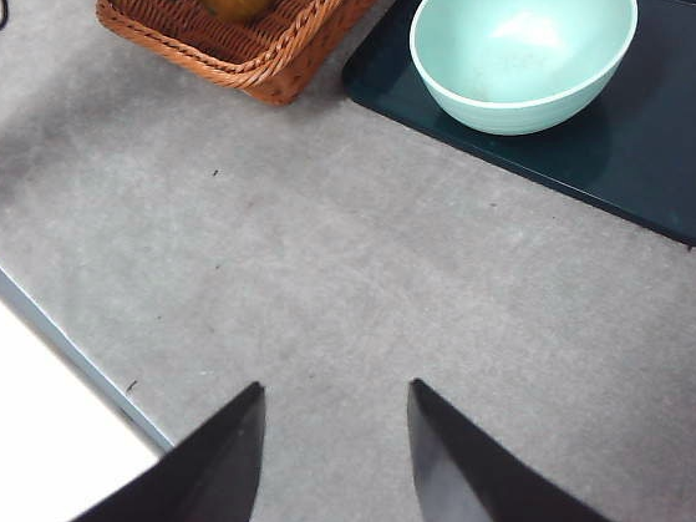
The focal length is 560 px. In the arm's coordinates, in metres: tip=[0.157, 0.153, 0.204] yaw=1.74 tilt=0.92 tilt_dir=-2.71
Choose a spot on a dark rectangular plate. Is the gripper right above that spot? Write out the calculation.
Dark rectangular plate: at (638, 155)
Going straight down, the gripper lands at: (453, 498)
Offset right in the picture ≈ 0.123 m
Offset up in the picture ≈ 0.177 m
Picture right, in the arm's axes = (cos(yaw), sin(yaw)) = (cos(1.74), sin(1.74)) = (-0.168, 0.986)
Picture up, in the arm's axes = (-sin(yaw), cos(yaw)) = (-0.986, -0.168)
Move = offset right * picture right + offset up * picture up = 0.123 * (-0.168, 0.986) + 0.177 * (-0.986, -0.168) = (-0.195, 0.092) m
New position = tip + move = (0.157, 0.153) + (-0.195, 0.092) = (-0.038, 0.245) m
Distance to move = sqrt((-0.195)^2 + 0.092^2) = 0.216 m
Lined up (within 0.02 m)? 0.216 >= 0.02, so no
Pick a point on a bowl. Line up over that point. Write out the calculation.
Bowl: at (516, 47)
Going straight down, the gripper lands at: (453, 498)
Offset right in the picture ≈ 0.070 m
Offset up in the picture ≈ 0.268 m
Picture right, in the arm's axes = (cos(yaw), sin(yaw)) = (cos(1.74), sin(1.74)) = (-0.168, 0.986)
Picture up, in the arm's axes = (-sin(yaw), cos(yaw)) = (-0.986, -0.168)
Move = offset right * picture right + offset up * picture up = 0.070 * (-0.168, 0.986) + 0.268 * (-0.986, -0.168) = (-0.276, 0.024) m
New position = tip + move = (0.157, 0.153) + (-0.276, 0.024) = (-0.119, 0.177) m
Distance to move = sqrt((-0.276)^2 + 0.024^2) = 0.277 m
Already lined up (within 0.02 m)? 0.277 >= 0.02, so no
